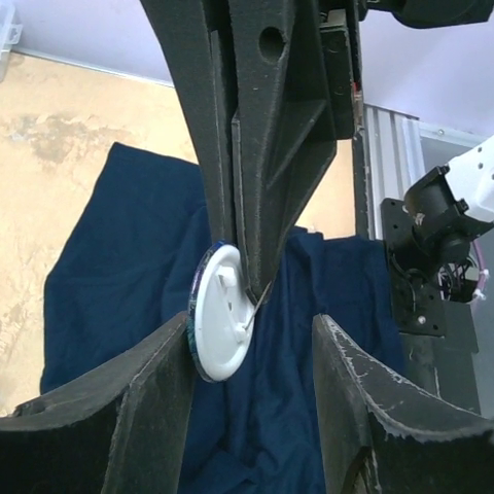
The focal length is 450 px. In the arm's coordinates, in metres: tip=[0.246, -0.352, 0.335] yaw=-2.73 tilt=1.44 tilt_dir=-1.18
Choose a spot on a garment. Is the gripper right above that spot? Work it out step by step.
Garment: pixel (139, 241)
Spot straight below the gripper: (255, 322)
Gap right in the picture ≈ -0.097 m
Gap up in the picture ≈ 0.233 m
Picture right, in the arm's axes = (cos(yaw), sin(yaw)) = (cos(-2.73), sin(-2.73)) = (-0.916, -0.400)
Picture up, in the arm's axes = (-sin(yaw), cos(yaw)) = (0.400, -0.916)
Move = gap right * picture right + gap up * picture up = -0.097 * (-0.916, -0.400) + 0.233 * (0.400, -0.916) = (0.182, -0.175) m
Target = tip + move = (0.246, -0.352) + (0.182, -0.175) = (0.428, -0.527) m
Distance to move = sqrt(0.182^2 + (-0.175)^2) = 0.252 m
Lined up (within 0.02 m)? 0.252 >= 0.02, so no
